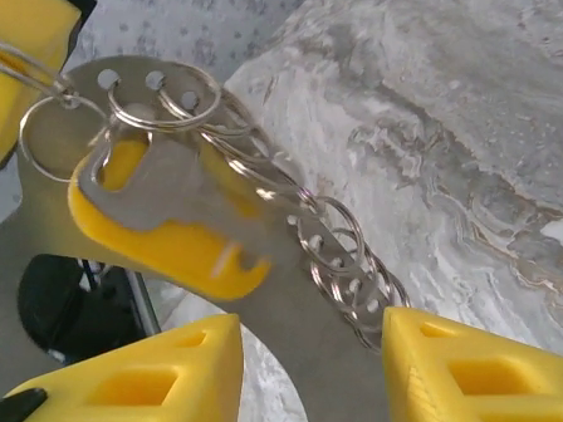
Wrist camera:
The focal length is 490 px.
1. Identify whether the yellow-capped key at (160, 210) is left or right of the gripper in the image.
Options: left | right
left
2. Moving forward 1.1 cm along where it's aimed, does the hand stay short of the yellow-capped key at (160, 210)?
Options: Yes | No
Yes
